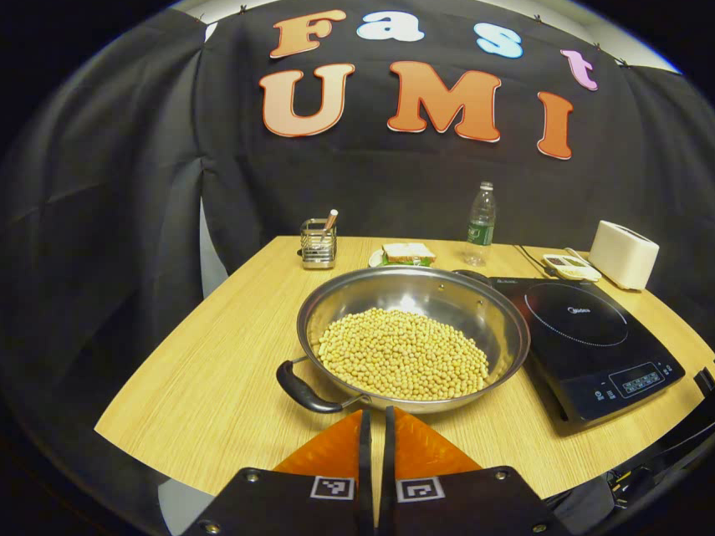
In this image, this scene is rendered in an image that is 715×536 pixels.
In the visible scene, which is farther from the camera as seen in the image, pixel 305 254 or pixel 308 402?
pixel 305 254

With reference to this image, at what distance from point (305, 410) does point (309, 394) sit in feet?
0.242

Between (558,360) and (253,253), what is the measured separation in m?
0.972

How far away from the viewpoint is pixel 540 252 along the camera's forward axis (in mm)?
714

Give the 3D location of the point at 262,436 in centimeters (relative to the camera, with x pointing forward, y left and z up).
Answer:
(20.8, 10.1, -19.2)

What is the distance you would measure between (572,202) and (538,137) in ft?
0.937

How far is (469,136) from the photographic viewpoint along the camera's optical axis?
0.661 m

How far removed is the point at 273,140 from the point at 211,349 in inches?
28.21

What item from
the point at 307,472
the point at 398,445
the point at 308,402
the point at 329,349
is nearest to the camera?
the point at 307,472

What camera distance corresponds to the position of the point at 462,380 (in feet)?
0.857

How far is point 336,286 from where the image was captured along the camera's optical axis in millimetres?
361

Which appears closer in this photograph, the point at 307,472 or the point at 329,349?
the point at 307,472

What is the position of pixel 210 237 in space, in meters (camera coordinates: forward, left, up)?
(0.829, 0.514, 0.128)

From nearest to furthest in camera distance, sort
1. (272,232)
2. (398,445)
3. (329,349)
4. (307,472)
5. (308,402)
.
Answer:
(307,472)
(398,445)
(308,402)
(329,349)
(272,232)

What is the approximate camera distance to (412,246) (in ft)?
2.102

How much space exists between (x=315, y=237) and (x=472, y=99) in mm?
661

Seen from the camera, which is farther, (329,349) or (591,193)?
(591,193)

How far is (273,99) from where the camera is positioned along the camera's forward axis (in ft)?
2.144

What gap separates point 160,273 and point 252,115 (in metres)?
0.648

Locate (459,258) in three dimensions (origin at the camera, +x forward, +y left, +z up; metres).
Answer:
(0.664, -0.266, 0.030)

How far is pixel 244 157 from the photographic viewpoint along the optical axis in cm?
77.3

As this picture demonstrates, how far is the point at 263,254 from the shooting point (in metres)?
0.675

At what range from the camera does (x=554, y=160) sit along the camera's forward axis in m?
0.639
